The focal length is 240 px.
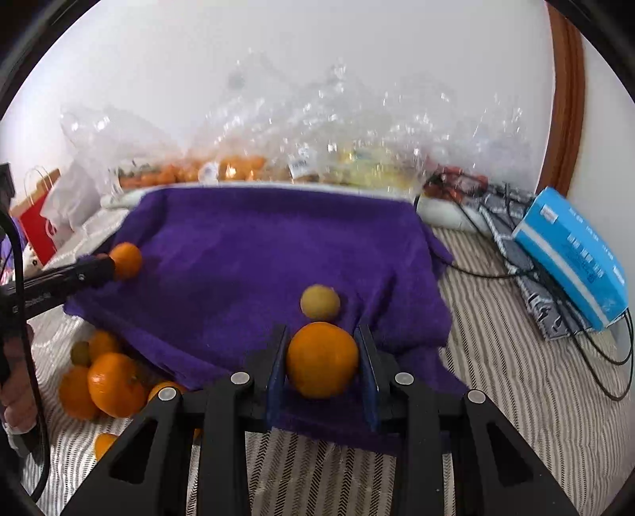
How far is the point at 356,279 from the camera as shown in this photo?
0.193 meters

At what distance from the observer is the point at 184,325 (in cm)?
15.9

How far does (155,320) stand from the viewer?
16.1cm

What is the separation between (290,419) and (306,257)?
0.459 feet

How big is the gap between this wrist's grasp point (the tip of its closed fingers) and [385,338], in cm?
4.0

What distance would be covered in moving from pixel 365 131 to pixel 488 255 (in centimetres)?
22.2

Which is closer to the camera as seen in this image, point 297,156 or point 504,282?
point 504,282

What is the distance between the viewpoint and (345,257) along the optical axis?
0.215 m

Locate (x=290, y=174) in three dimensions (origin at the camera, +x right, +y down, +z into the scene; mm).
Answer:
(-43, -127, 304)

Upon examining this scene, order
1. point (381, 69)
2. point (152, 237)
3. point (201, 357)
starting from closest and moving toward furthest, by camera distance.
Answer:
point (201, 357) → point (152, 237) → point (381, 69)

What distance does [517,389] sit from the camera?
0.116m

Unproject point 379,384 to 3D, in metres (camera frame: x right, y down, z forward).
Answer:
(0.019, 0.038, 0.073)

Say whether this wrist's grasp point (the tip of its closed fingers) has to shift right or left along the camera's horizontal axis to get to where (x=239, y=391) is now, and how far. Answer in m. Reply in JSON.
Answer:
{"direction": "left", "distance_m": 0.028}

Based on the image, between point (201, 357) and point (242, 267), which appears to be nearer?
point (201, 357)

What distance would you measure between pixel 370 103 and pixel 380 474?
0.391 metres

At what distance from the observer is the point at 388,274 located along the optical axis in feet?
0.628

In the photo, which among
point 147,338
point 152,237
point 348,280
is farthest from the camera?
point 152,237

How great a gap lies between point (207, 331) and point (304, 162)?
0.240 m

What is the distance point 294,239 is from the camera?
0.774 feet

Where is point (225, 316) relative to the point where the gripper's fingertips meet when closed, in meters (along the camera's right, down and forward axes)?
(-0.072, -0.003, 0.039)

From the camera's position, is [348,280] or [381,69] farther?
[381,69]

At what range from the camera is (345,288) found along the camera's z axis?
0.609 ft

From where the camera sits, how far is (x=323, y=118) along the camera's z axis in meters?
0.304

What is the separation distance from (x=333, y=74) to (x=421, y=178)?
24.5 cm

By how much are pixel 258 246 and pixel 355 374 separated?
168 mm

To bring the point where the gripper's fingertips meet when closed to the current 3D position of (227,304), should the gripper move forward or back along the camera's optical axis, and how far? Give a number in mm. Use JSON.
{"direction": "forward", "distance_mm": 47}

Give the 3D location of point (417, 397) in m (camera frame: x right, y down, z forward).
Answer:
(0.030, 0.040, 0.066)
